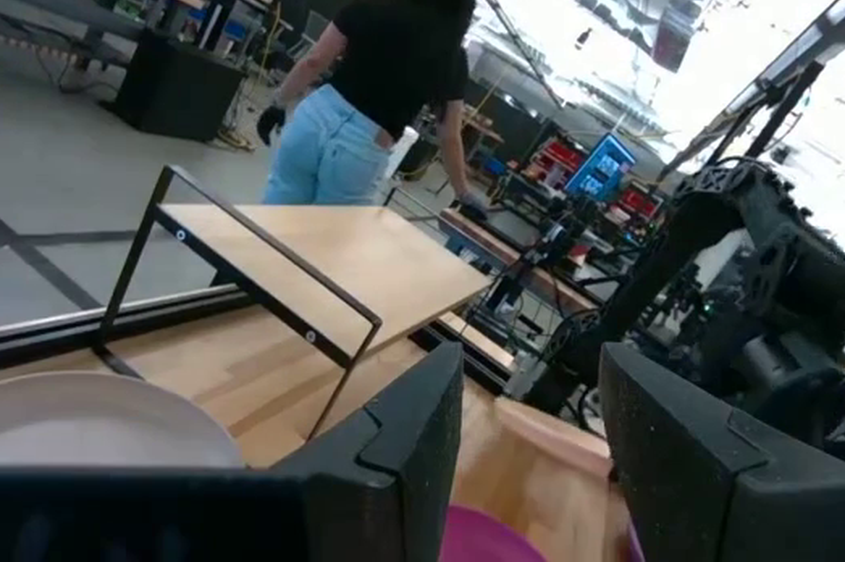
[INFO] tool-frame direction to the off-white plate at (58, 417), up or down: down
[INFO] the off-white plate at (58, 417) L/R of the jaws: left
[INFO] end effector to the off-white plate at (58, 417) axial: 21 centimetres
